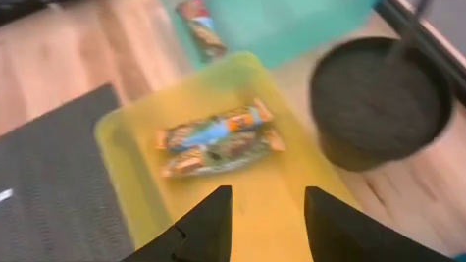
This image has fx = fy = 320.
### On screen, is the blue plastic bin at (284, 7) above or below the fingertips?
The blue plastic bin at (284, 7) appears above the fingertips in the picture.

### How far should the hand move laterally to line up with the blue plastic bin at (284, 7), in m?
Laterally, the blue plastic bin at (284, 7) lies away from the gripper tips by 0.054 m to the right.

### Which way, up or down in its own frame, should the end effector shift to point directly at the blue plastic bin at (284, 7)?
For pointing at the blue plastic bin at (284, 7), the required vertical shift in the gripper's frame is up.

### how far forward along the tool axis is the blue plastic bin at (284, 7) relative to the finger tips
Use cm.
Ignoring sideways offset, the blue plastic bin at (284, 7) is ahead of the fingertips along the gripper's axis by 40.0 cm.

